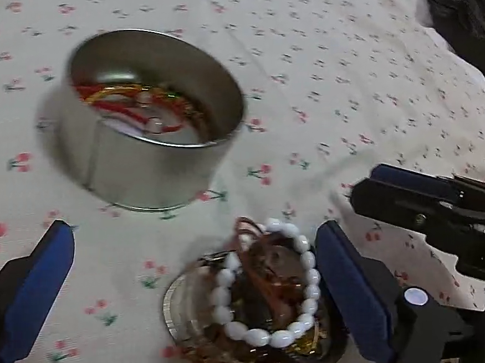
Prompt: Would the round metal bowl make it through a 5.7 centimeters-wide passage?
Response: no

